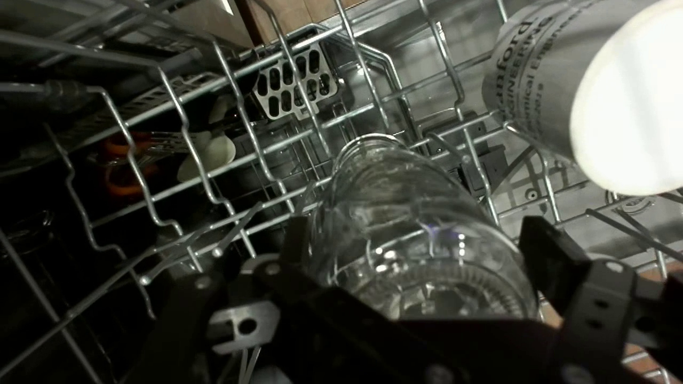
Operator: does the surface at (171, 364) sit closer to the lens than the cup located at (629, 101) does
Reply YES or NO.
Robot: YES
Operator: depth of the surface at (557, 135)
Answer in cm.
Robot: 16.7
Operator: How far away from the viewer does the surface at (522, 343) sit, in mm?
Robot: 88
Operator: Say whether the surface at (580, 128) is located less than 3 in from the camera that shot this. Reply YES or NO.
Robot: NO
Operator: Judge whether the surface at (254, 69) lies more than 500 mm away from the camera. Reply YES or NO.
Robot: NO
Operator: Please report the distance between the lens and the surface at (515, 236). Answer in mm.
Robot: 298
